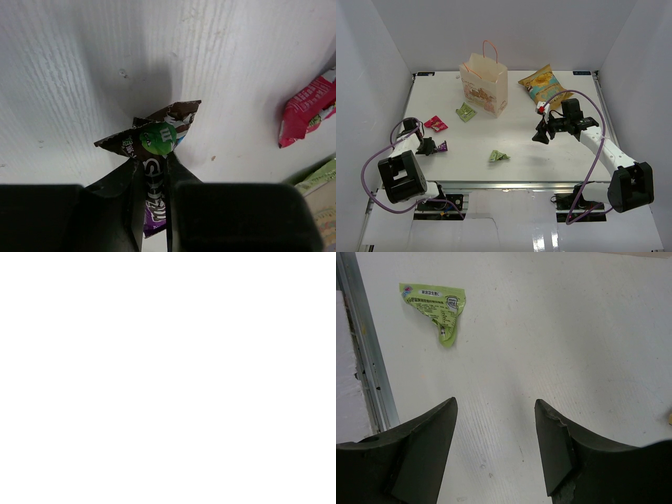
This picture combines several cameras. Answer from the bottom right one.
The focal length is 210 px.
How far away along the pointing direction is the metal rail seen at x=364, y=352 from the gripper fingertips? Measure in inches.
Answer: 6.5in or so.
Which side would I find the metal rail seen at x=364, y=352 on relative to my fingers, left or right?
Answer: Left, judging by the image.
